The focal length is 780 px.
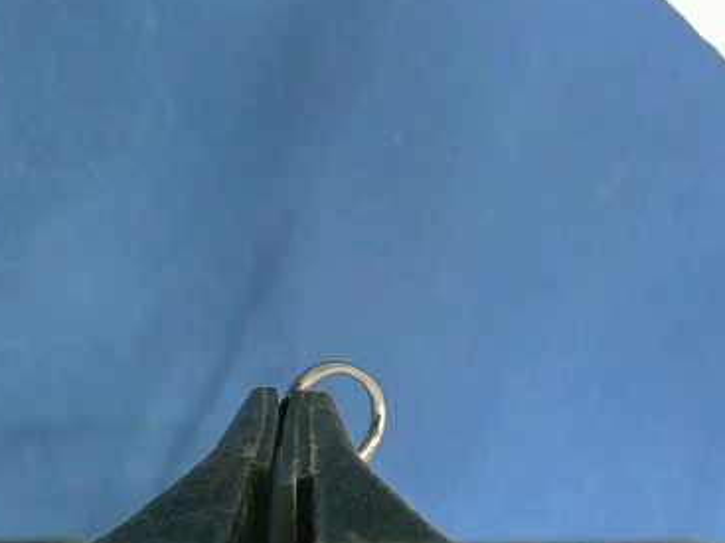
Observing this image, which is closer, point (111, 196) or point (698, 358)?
point (111, 196)

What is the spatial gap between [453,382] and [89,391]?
11.8cm

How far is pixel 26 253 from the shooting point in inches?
7.88

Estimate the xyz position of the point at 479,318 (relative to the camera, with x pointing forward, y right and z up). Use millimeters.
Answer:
(266, 39, -16)

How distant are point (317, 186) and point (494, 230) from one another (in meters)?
0.067

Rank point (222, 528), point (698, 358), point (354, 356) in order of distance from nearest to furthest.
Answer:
point (222, 528) → point (354, 356) → point (698, 358)

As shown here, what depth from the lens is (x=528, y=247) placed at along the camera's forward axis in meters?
0.273

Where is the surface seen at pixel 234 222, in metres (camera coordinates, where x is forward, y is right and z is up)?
(0.225, -0.037, 0.014)

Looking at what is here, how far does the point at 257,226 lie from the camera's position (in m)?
0.228

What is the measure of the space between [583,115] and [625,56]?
0.094ft

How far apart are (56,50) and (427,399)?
0.154 meters

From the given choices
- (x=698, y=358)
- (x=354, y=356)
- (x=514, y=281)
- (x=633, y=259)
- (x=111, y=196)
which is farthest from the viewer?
(x=698, y=358)

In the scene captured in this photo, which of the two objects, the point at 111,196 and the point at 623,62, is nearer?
the point at 111,196

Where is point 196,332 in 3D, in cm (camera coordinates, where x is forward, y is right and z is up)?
(22.2, -4.8, -1.8)

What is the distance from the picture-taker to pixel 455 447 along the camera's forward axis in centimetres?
26.5

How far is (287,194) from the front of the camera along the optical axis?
23.1cm

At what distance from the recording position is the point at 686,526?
12.77 inches

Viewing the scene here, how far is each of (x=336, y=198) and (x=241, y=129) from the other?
36 millimetres

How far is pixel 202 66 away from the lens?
0.713ft

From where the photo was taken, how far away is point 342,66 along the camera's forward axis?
236 millimetres

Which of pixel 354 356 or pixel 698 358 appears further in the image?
pixel 698 358

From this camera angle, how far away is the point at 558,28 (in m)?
0.271

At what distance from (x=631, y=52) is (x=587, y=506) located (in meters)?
0.169
